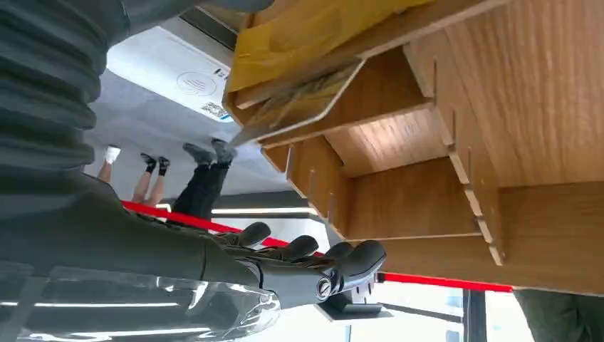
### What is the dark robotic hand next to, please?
A wooden compartmented structure

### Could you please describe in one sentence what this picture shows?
A dark robotic hand is beside a wooden structure with divided compartments, with people's legs and a white box with printed markings in the background of a view that looks upside down.

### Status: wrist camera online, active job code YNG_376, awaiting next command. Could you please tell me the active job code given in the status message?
YNG_376

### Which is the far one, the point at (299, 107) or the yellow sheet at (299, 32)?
yellow sheet

